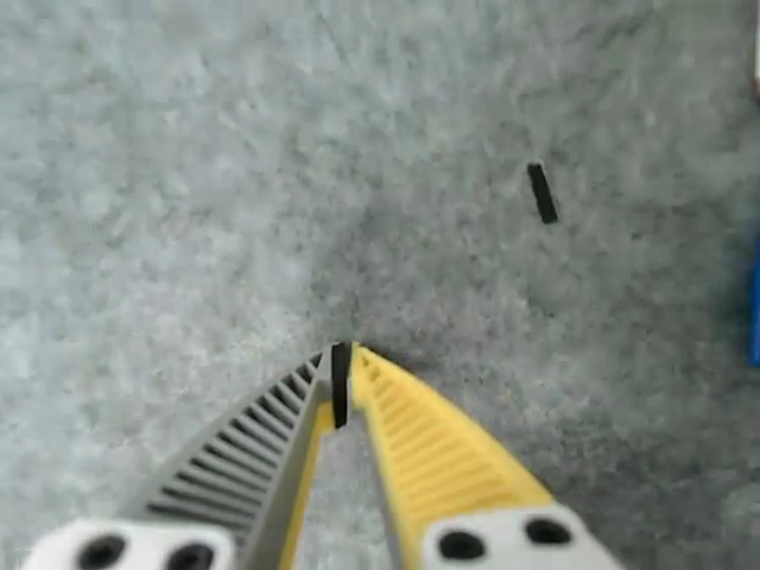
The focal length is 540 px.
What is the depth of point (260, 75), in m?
0.10
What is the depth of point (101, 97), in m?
0.11
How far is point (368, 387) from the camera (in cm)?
11.2
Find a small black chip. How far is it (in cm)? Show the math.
Position in the image: (543, 194)
Endpoints: (533, 163), (551, 223)
Span in the image = sqrt((551 - 533)**2 + (223 - 163)**2) = 63 px
True span ~ 1.3 cm
Depth = focal length * true span / span in the image = 540 * 1.3 / 63 = 11.1 cm
